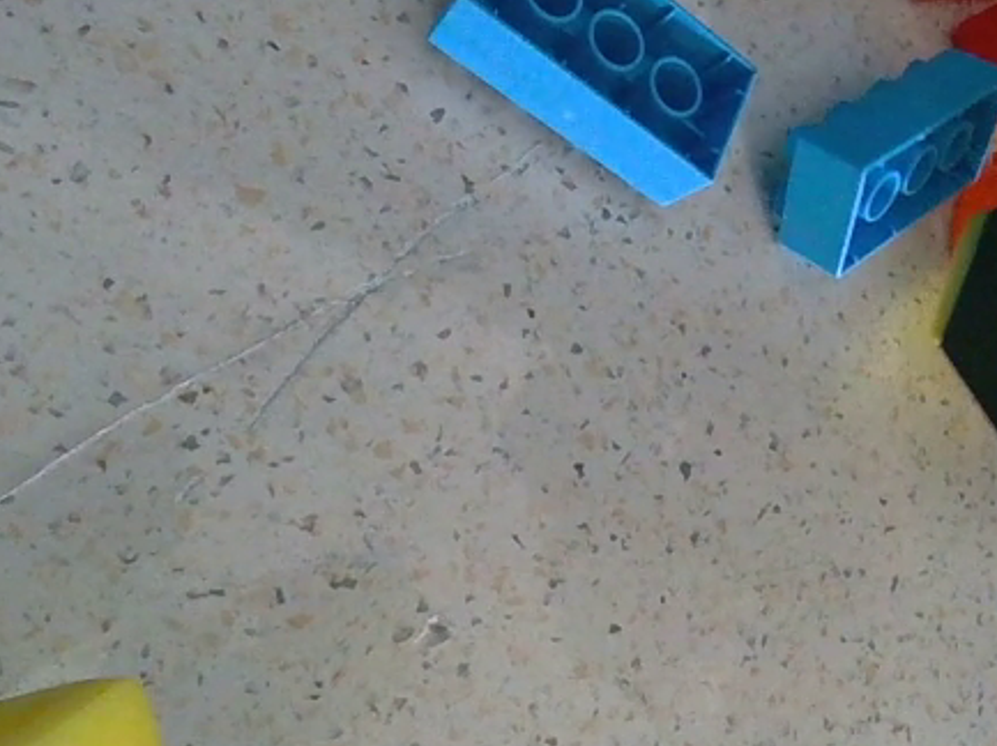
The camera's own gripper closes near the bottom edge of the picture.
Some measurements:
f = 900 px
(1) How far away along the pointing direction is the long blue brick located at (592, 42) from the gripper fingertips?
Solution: 125 millimetres
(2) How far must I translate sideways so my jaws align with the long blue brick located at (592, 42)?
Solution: left by 2 millimetres
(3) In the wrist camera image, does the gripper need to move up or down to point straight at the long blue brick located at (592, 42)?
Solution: up
